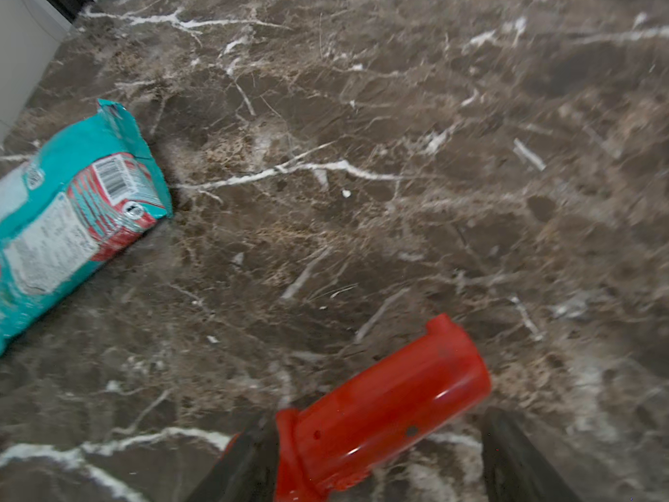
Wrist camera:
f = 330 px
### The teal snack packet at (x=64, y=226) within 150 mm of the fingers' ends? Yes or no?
no

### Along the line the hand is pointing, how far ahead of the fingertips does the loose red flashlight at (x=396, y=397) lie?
About 0.035 m, forward only.

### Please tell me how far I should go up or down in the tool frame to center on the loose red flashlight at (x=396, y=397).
Shift 0.030 m down.

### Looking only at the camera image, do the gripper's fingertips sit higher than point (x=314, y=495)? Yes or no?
Yes.

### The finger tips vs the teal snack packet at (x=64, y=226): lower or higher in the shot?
The finger tips are lower in the shot.

